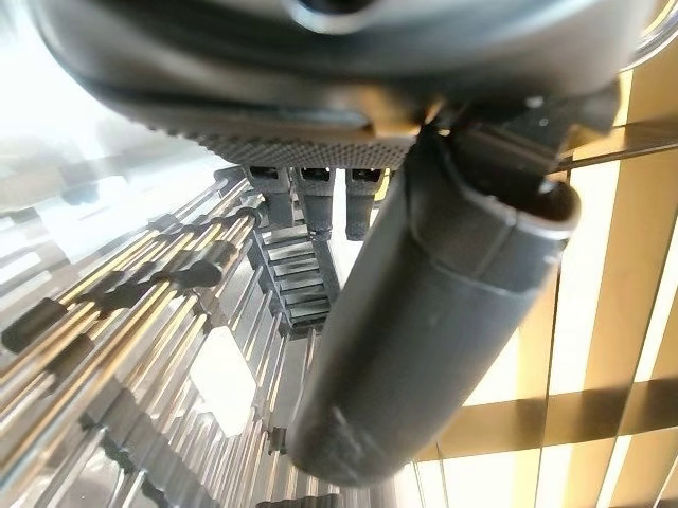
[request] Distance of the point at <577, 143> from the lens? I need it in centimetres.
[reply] Estimated at 5.1 centimetres.
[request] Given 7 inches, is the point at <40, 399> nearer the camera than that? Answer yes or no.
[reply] yes
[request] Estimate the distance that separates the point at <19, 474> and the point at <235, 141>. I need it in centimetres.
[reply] My estimate is 11.3 centimetres.
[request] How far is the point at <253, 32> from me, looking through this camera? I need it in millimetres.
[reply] About 41 millimetres.
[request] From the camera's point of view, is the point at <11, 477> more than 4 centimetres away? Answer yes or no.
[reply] yes
